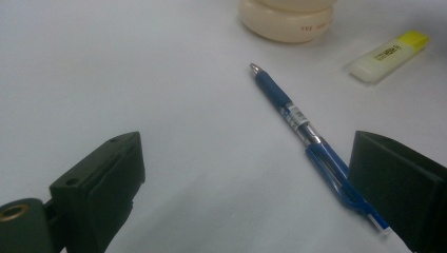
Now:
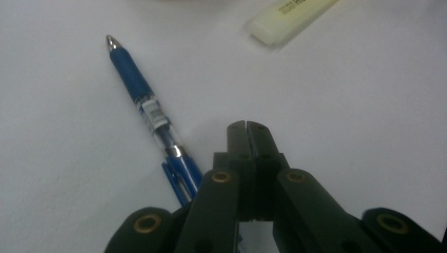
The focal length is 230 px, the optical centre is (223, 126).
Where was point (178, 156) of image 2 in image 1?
[319, 143]
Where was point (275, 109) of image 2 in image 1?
[380, 125]
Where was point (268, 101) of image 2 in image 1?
[373, 120]
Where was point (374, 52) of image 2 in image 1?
out of view
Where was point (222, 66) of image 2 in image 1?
[333, 93]
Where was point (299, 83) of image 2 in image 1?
[396, 110]
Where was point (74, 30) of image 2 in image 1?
[223, 58]
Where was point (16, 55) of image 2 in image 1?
[189, 70]
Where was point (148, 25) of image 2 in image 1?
[273, 60]
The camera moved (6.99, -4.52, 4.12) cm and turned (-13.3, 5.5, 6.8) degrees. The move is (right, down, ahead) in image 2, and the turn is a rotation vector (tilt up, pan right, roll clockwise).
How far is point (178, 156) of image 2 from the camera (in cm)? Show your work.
Same point in image 1: (319, 143)
Lens distortion: small
Corrected for the turn = (319, 143) rotated by (13.3, -5.5, -6.8) degrees = (293, 80)
Parallax in x = 293 - 178 = 115 px
Pixels from centre = 293 - 223 = 70 px
Depth = (focal length * move right - pixels from centre * move ahead) / parallax = (230 * 6.99 - 70 * 4.12) / 115 = (1607.7 - 288.4) / 115 = 1319.3 / 115 = 11.5 cm
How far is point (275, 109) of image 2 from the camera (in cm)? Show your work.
Same point in image 1: (380, 125)
Lens distortion: small
Corrected for the turn = (380, 125) rotated by (13.3, -5.5, -6.8) degrees = (350, 55)
Parallax in x = 350 - 275 = 75 px
Pixels from centre = 350 - 223 = 127 px
Depth = (focal length * move right - pixels from centre * move ahead) / parallax = (230 * 6.99 - 127 * 4.12) / 75 = (1607.7 - 523.24) / 75 = 1084.46 / 75 = 14.5 cm
